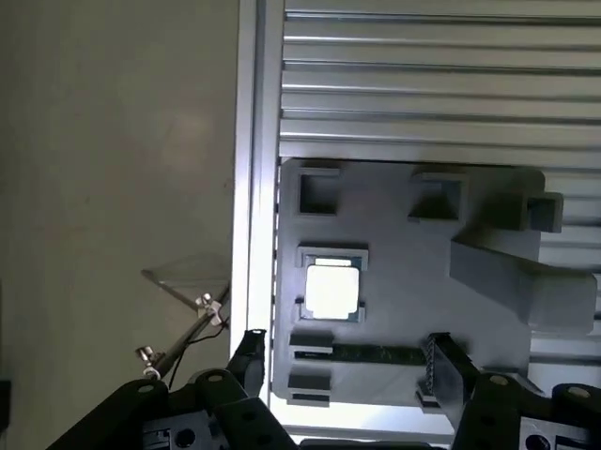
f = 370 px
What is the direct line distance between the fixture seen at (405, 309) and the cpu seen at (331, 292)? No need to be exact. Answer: approximately 6 cm
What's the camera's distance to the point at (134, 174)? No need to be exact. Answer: approximately 111 cm
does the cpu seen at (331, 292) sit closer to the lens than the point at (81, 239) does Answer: yep
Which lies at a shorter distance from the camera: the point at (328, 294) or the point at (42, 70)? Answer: the point at (328, 294)
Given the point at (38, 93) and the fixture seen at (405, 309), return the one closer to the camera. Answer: the fixture seen at (405, 309)
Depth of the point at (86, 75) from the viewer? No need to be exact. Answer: approximately 109 cm
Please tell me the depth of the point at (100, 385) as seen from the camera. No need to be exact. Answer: approximately 116 cm
